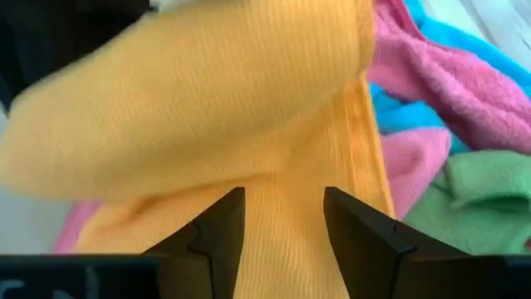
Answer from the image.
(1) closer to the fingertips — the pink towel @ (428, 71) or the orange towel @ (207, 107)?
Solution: orange towel
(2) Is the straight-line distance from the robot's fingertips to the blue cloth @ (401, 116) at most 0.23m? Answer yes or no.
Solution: Yes.
